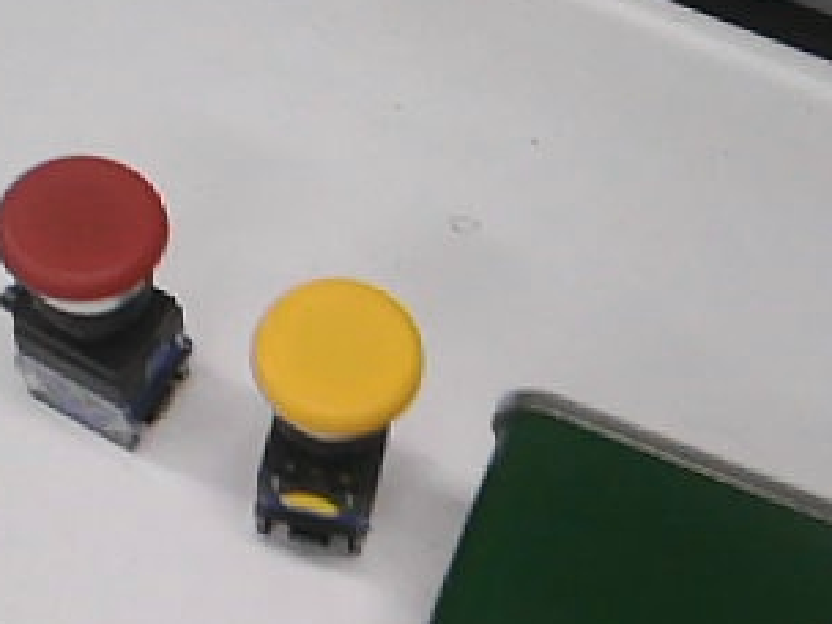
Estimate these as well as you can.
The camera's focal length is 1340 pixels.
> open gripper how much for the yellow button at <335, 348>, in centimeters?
Roughly 3.7 cm
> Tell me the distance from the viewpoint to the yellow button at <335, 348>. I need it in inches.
Roughly 11.6 in
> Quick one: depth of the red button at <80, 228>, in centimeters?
Roughly 30.3 cm
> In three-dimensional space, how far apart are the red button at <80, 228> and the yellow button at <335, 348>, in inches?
Roughly 2.5 in
